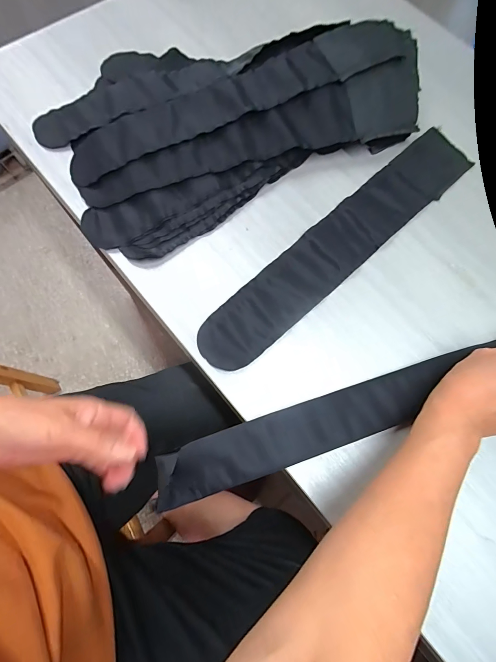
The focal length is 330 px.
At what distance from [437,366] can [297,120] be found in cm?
31.8

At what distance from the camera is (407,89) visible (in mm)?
393

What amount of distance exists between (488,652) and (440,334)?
0.898 ft

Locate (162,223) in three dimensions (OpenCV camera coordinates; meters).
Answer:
(-0.096, -0.121, 0.364)

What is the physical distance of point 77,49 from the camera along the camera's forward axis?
1.456 feet

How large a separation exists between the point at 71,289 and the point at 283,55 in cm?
98.6

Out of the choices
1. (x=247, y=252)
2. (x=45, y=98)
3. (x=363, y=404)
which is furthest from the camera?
(x=45, y=98)

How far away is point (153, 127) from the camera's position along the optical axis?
38.2 centimetres

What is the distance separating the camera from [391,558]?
0.658 ft

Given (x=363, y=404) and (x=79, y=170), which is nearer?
(x=363, y=404)

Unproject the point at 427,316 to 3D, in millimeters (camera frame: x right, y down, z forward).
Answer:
(197, -16, 357)

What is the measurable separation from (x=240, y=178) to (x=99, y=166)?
16.3cm

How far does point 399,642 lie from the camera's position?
181mm

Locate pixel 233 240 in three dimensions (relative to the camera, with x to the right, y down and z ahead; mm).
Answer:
(-16, -104, 375)

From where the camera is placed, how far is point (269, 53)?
397mm

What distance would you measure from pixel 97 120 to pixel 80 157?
0.173 ft

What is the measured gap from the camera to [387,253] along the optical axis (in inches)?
14.80

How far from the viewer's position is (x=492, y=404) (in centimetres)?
27.0

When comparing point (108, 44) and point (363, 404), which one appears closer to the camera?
point (363, 404)

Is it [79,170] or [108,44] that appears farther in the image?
[108,44]

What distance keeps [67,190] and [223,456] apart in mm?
349

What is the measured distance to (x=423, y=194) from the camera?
0.401 m

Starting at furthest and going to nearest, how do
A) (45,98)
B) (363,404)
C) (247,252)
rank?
(45,98) > (247,252) > (363,404)
